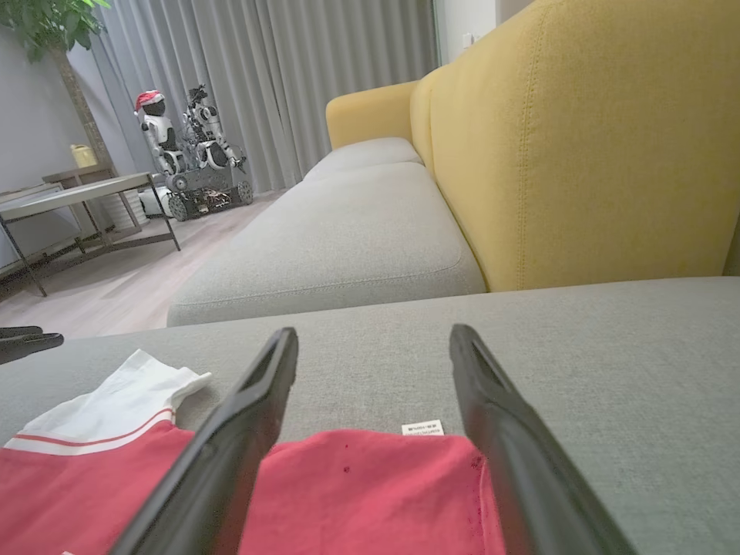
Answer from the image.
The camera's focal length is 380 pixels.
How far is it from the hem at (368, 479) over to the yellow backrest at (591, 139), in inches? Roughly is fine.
18
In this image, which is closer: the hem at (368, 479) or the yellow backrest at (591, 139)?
hem
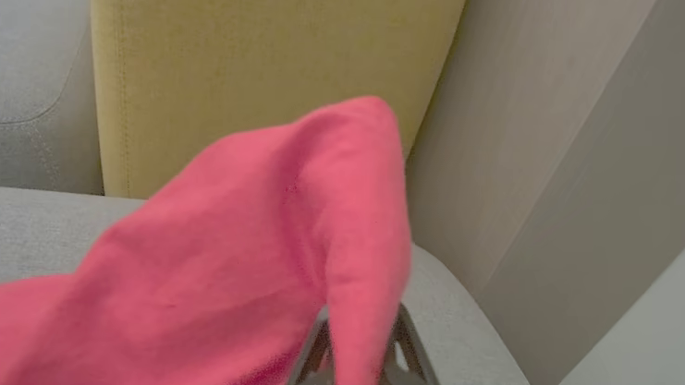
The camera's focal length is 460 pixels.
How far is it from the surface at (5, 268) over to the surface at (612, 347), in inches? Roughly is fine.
22
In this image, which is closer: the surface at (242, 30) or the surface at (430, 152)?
surface at (242, 30)
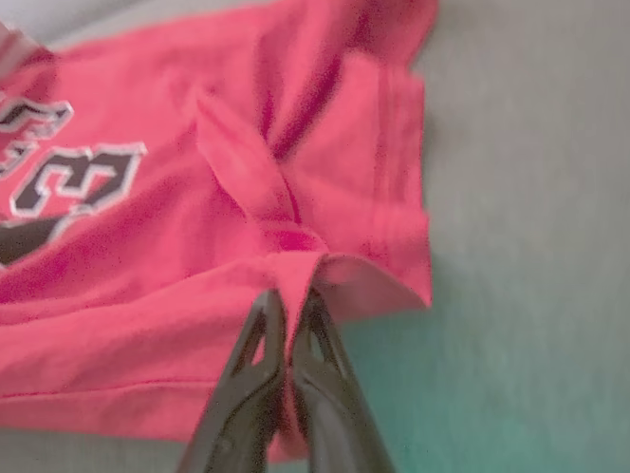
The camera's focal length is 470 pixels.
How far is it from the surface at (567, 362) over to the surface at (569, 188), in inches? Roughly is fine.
2
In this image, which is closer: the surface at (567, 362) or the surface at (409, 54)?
surface at (567, 362)
